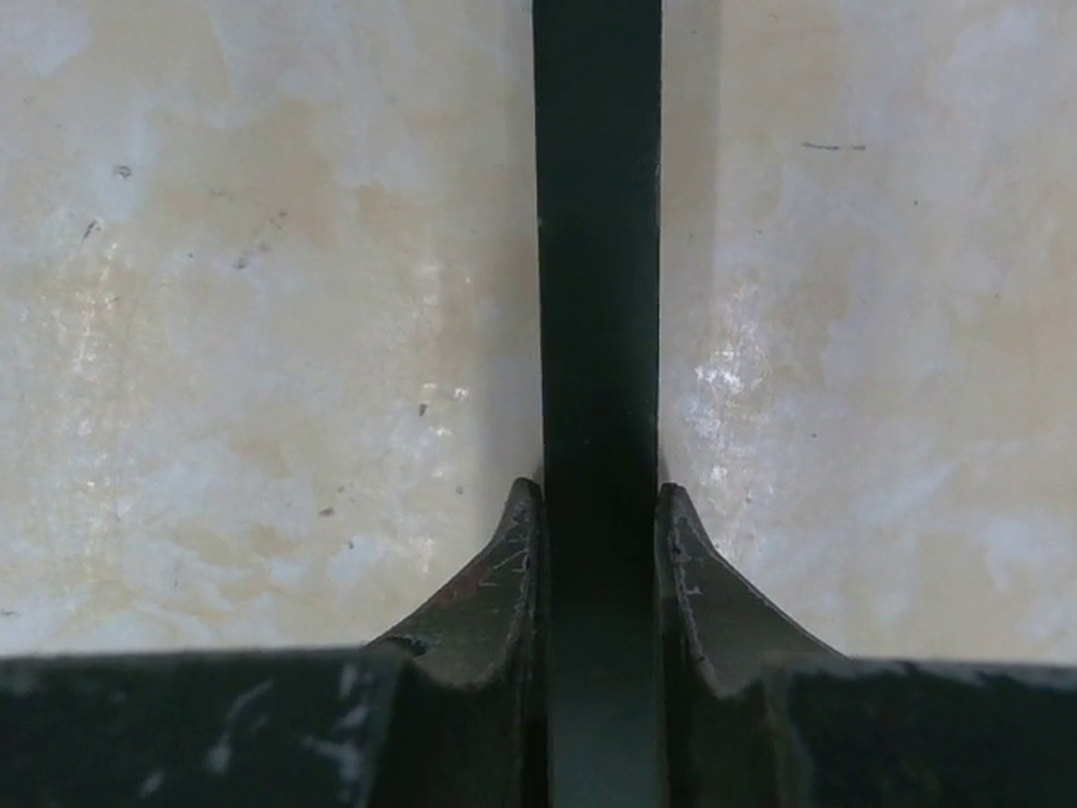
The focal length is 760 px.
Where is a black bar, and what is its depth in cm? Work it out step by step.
Location: (595, 7)
Edge pixels: (542, 387), (656, 387)
Span in pixels = 656 - 542 = 114 px
Real span ~ 2.0 cm
Distance from the camera = focal length * real span / span in pixels = 760 * 2.0 / 114 = 13.3 cm
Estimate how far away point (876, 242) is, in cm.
14.8
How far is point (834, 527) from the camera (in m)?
0.162
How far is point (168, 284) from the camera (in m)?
0.136
